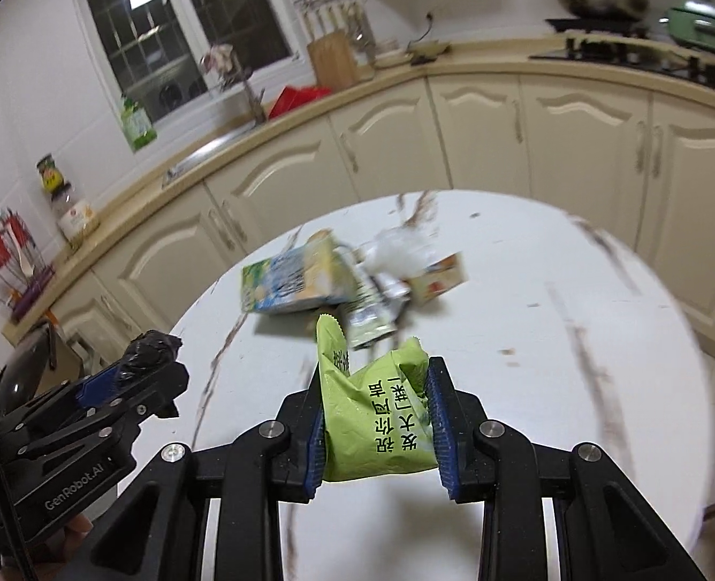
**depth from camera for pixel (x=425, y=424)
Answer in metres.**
It's 0.088 metres away.

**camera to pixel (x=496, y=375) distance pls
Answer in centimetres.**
Its depth is about 21.2 centimetres.

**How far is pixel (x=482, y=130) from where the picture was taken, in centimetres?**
Roughly 99.8 centimetres from the viewpoint.

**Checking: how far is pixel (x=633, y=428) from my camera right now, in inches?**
The camera is 5.5 inches from pixel (x=633, y=428).

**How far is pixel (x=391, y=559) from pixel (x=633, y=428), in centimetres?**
Close to 16.9 centimetres.

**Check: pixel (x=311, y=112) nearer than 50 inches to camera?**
yes

